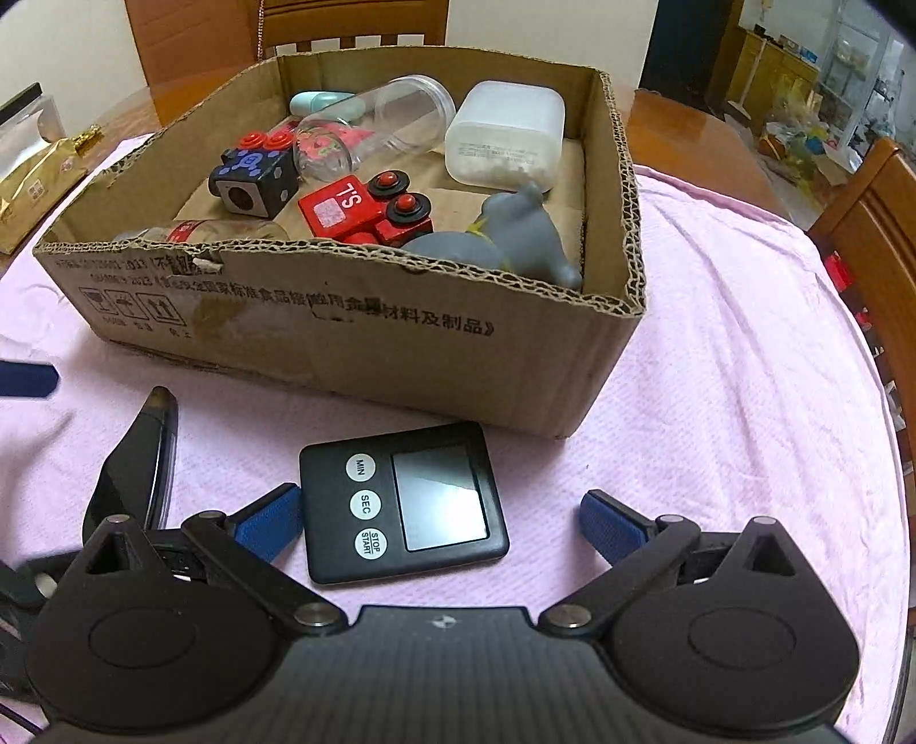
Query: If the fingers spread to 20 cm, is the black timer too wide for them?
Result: No
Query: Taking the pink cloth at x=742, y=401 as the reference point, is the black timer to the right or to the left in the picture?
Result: Left
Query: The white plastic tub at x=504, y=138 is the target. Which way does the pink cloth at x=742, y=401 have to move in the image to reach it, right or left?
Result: Left
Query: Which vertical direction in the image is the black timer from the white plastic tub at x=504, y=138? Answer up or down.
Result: Down
